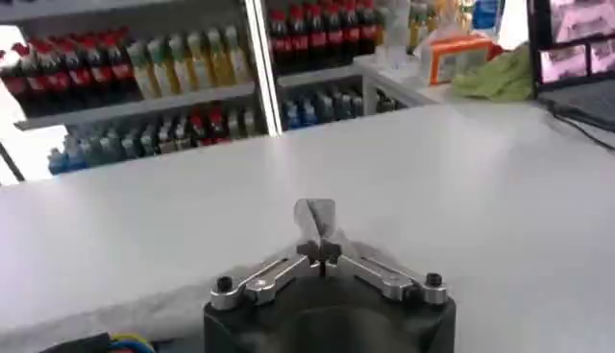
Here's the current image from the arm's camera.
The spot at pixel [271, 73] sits 117.0 cm from the camera.
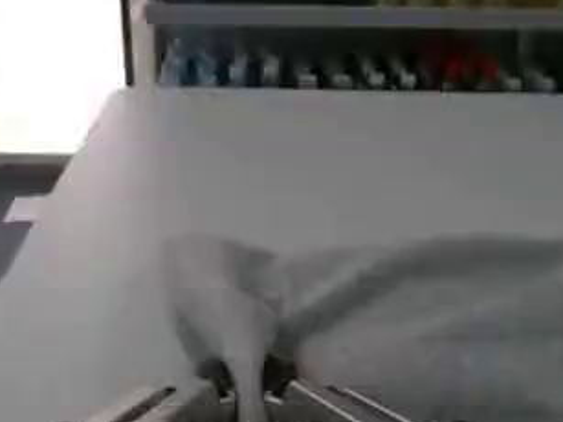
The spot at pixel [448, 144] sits 45.9 cm from the camera.
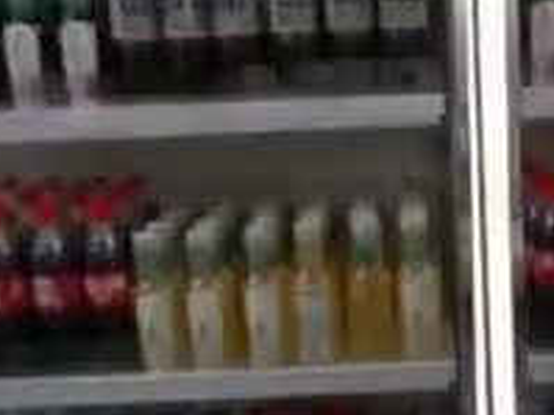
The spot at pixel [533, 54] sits 120.8 cm from the camera.
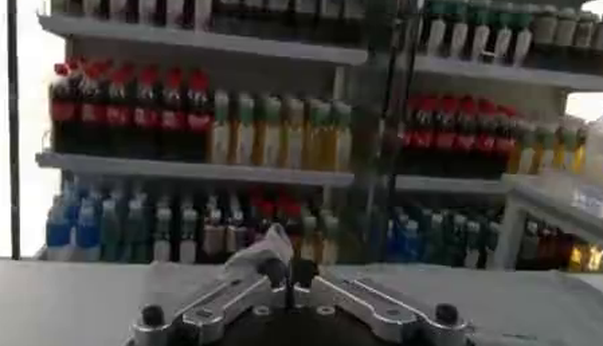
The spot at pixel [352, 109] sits 136.4 cm from the camera.
